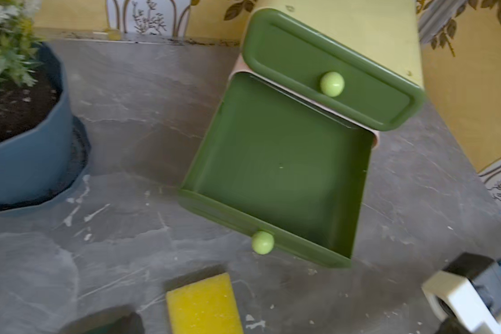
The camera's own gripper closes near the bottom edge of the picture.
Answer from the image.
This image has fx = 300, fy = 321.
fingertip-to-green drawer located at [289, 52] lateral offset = Right 0.008 m
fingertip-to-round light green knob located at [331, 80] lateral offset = Right 0.050 m
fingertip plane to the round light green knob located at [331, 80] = 0.245 m
